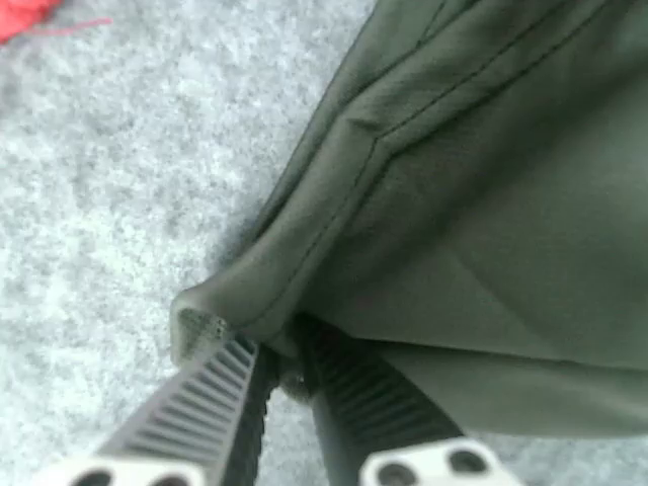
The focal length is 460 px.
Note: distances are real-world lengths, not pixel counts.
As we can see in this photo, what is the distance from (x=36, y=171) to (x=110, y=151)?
18mm

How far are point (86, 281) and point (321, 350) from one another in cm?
6.1

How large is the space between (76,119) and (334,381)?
0.248ft

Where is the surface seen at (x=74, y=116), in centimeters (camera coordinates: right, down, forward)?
(-4.9, -2.5, 9.5)

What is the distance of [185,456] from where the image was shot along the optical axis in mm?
78

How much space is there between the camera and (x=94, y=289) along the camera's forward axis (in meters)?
0.116

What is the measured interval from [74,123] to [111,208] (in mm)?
20

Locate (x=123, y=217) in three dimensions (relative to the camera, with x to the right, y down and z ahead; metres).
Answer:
(-0.044, -0.005, 0.106)

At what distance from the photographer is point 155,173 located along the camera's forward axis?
0.332ft

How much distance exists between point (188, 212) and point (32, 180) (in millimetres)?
34

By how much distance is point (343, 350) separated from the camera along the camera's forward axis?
103mm

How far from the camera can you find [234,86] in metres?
0.093

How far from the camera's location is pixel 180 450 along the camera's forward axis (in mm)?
79

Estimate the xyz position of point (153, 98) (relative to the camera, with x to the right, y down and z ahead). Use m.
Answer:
(-0.032, -0.028, 0.093)

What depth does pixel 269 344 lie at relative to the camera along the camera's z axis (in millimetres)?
114

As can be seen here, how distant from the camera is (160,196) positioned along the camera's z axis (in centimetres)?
10.4

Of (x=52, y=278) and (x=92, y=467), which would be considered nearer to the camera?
(x=92, y=467)

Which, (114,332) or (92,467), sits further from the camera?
(114,332)

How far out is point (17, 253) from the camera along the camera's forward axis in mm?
111
